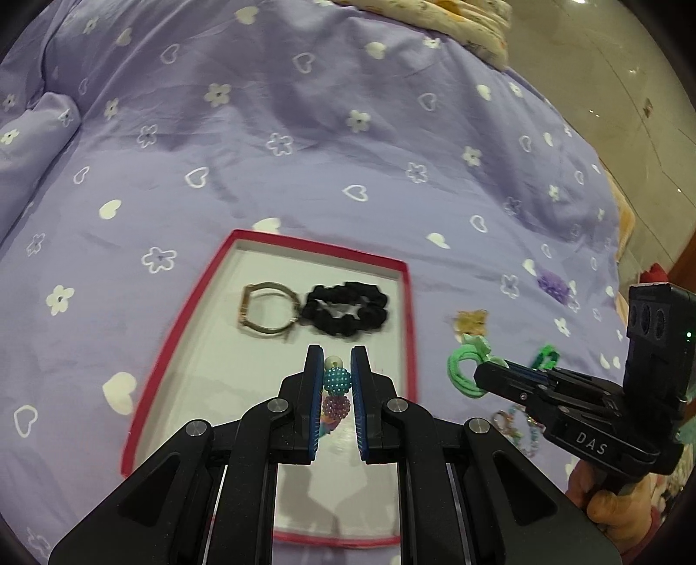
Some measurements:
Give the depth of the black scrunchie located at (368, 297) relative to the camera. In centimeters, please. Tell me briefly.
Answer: Looking through the camera, the black scrunchie located at (368, 297) is about 27.5 centimeters away.
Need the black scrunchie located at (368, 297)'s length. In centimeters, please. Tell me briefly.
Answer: The longest side of the black scrunchie located at (368, 297) is approximately 8.1 centimeters.
